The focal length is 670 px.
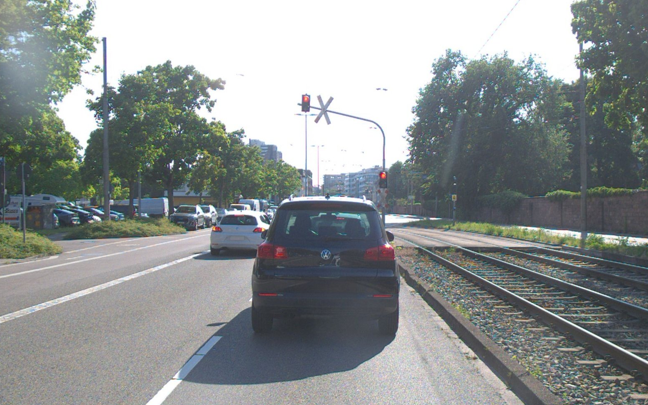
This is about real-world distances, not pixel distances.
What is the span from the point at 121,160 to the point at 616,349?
36773mm

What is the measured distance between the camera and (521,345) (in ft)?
25.0

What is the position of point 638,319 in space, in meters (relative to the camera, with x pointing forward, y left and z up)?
(9.46, -4.55, -1.61)

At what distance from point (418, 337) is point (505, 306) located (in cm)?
307

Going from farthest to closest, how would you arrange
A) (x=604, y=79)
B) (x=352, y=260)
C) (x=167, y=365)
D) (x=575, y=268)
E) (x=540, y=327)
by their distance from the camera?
(x=604, y=79) → (x=575, y=268) → (x=540, y=327) → (x=352, y=260) → (x=167, y=365)

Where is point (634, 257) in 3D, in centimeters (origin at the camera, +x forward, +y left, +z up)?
(1852, -878, -147)

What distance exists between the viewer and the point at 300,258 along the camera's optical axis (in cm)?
764

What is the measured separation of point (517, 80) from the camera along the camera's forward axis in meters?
71.5

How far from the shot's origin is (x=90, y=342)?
7.63m

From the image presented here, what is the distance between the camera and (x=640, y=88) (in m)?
25.0

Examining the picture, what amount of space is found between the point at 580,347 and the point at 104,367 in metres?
5.16

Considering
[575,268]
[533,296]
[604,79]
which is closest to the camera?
[533,296]

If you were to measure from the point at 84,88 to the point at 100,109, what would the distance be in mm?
14291

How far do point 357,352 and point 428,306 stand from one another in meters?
3.96

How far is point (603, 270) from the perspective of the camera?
679 inches

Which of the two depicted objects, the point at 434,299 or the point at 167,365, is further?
the point at 434,299

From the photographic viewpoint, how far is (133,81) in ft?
137

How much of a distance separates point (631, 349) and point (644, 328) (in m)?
1.54

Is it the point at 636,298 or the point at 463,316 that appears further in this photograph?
the point at 636,298

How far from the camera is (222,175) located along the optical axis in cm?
7126

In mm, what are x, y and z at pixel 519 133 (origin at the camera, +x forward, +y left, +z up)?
(68627, -20281, 6789)

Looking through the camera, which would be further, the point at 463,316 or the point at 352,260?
the point at 463,316

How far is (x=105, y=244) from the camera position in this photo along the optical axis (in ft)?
101
